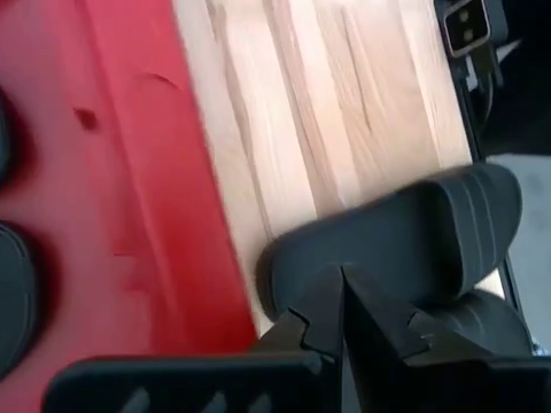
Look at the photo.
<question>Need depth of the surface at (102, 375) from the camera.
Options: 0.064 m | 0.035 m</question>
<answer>0.035 m</answer>
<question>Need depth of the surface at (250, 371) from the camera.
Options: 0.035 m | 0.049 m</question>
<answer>0.035 m</answer>
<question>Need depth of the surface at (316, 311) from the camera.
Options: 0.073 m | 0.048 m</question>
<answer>0.073 m</answer>
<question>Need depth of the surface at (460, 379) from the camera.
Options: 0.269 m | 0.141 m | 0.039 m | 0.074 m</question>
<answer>0.039 m</answer>
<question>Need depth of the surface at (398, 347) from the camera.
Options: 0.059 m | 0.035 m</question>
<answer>0.059 m</answer>
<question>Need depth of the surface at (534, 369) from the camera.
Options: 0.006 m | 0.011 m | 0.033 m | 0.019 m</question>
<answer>0.033 m</answer>
